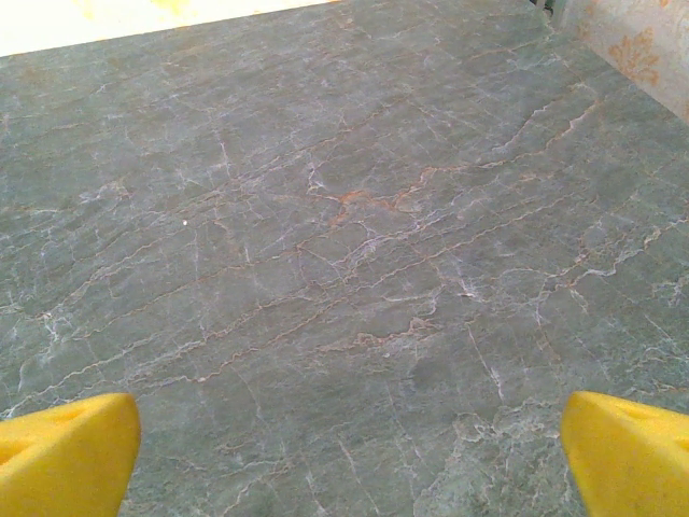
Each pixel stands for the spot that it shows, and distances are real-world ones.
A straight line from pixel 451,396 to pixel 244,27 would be 0.35 meters long.
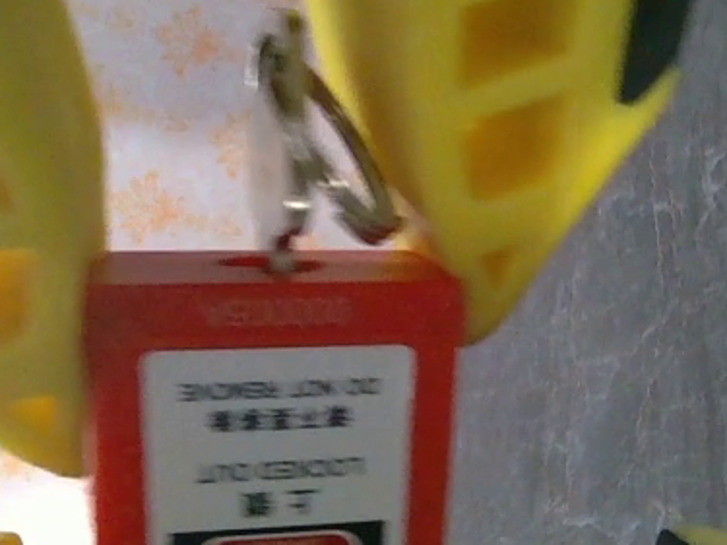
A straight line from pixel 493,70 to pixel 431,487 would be 0.04 meters long.
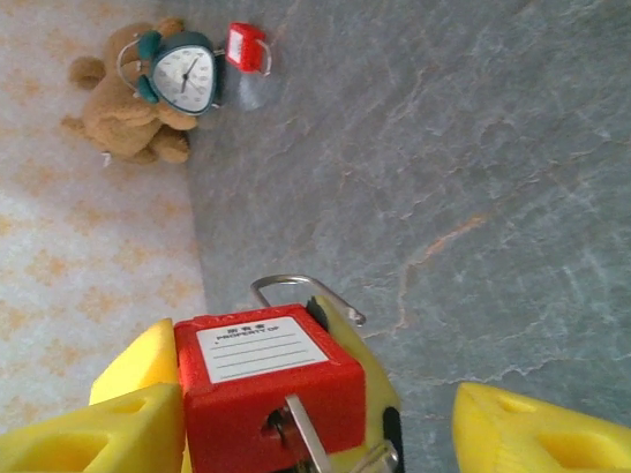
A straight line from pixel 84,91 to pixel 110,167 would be 0.13 meters long.
